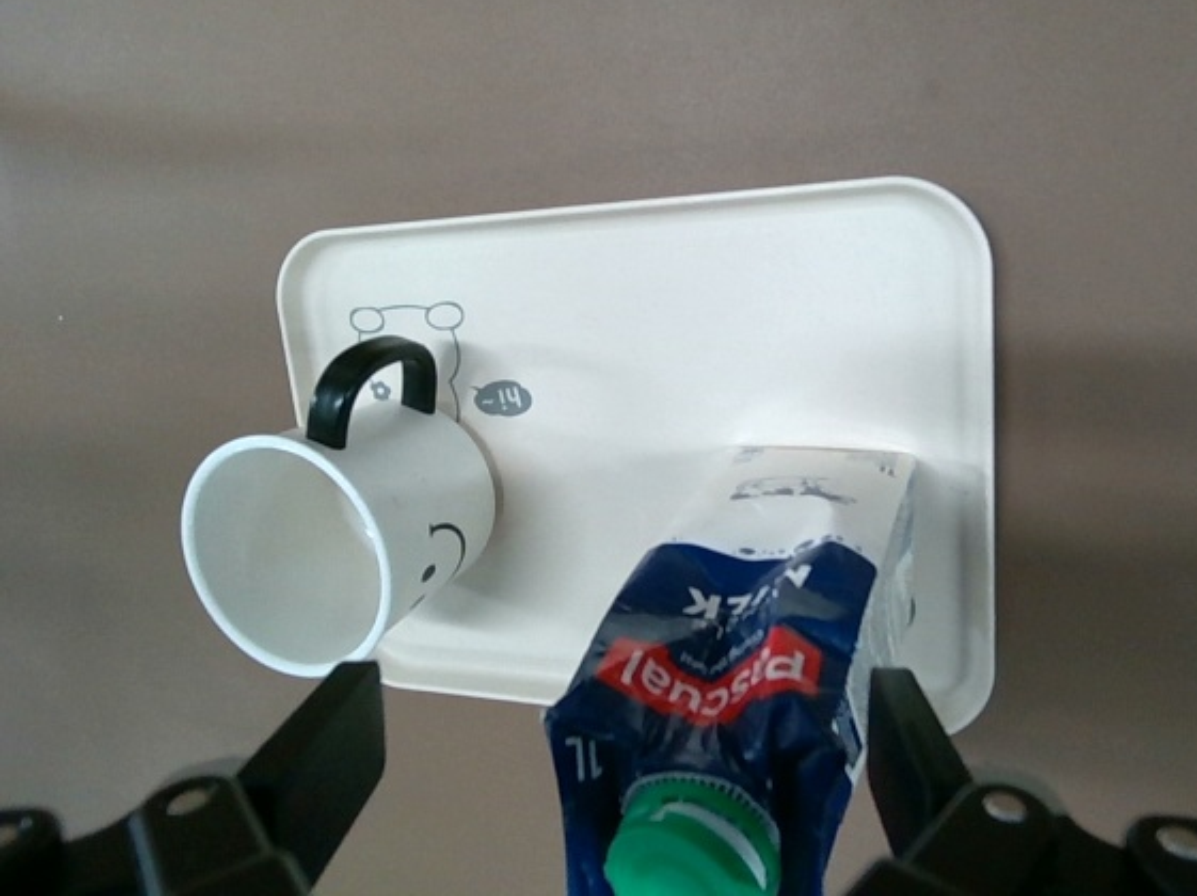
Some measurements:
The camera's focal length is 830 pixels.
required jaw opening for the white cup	80 mm.
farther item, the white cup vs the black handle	The white cup.
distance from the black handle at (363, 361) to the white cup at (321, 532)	97 mm.
